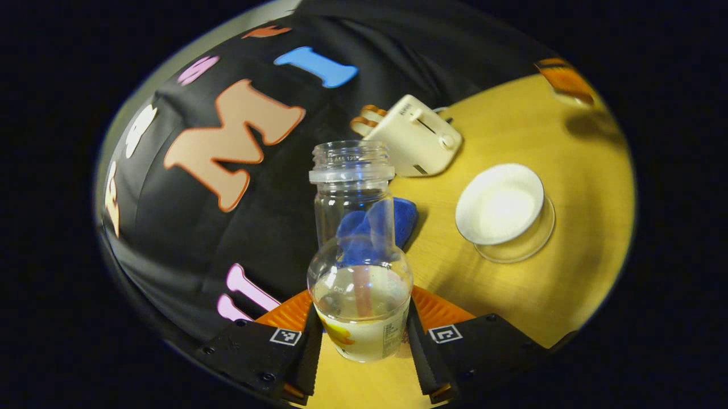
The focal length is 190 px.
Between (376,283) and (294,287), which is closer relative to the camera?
(376,283)

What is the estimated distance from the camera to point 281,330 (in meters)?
0.067

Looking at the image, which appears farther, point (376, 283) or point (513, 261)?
point (513, 261)

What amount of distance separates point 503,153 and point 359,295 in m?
0.285

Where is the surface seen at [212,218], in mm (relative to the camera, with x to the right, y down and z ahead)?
(-405, 31, 371)

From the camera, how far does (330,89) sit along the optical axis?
0.434m

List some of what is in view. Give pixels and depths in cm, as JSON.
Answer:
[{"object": "open white teacup", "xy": [501, 208], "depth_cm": 15.6}]

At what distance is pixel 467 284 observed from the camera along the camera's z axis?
0.494 ft

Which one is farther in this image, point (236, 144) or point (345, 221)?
point (236, 144)

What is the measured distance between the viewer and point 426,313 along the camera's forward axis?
88mm

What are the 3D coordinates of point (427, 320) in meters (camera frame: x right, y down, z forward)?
(0.037, 0.072, 0.081)

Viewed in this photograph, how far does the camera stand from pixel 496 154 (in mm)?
215

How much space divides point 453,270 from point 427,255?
0.184ft

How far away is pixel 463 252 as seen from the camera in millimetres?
186

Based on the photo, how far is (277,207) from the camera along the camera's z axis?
0.431 meters

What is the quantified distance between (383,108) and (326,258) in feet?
1.844

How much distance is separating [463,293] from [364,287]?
0.132 metres

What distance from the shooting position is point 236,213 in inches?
15.60
